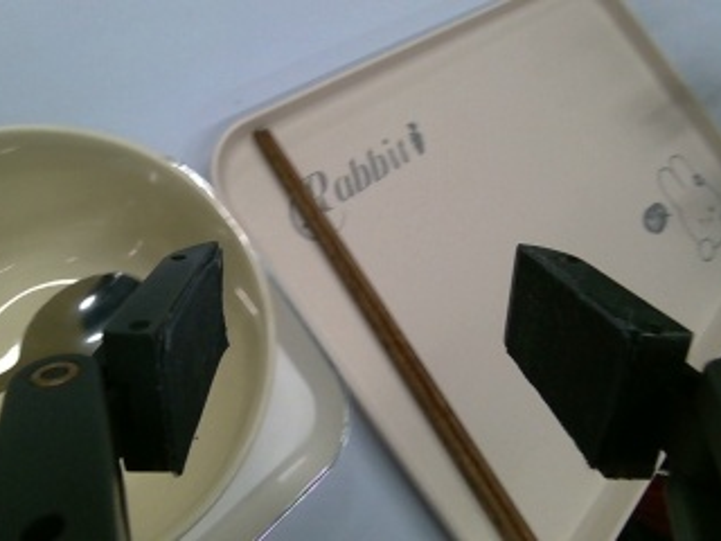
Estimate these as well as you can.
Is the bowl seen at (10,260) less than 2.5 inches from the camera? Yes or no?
No
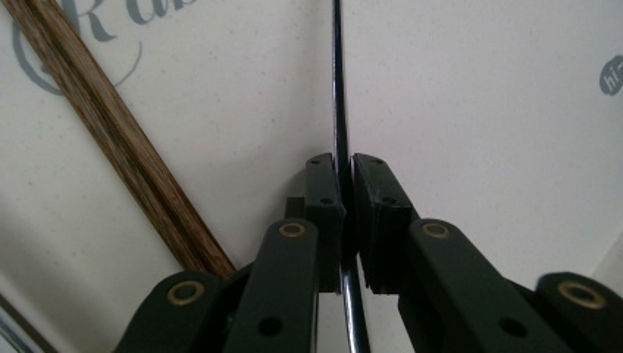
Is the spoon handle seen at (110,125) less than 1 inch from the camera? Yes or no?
No
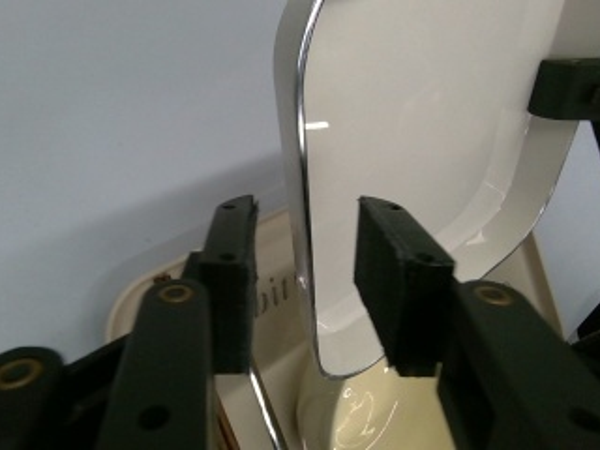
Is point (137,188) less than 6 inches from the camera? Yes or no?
No
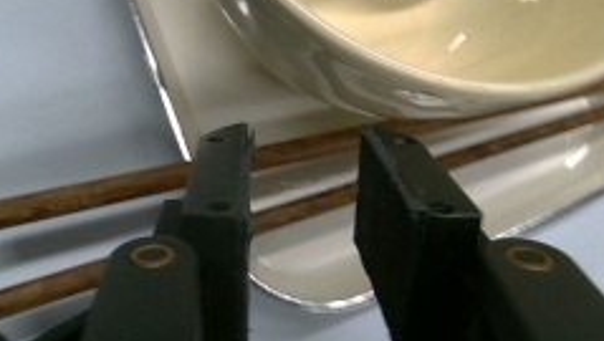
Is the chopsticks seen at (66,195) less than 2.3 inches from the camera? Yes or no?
No
